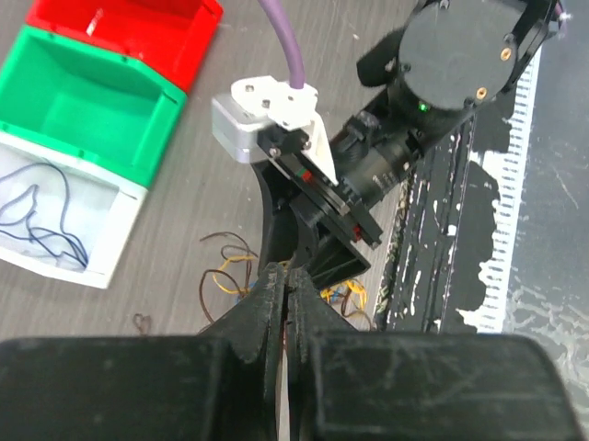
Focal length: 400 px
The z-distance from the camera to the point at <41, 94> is 472 mm.
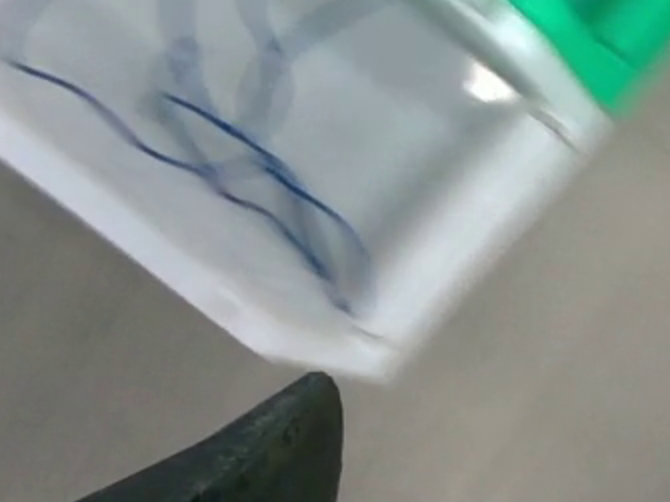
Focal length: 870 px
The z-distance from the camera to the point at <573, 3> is 297 mm.
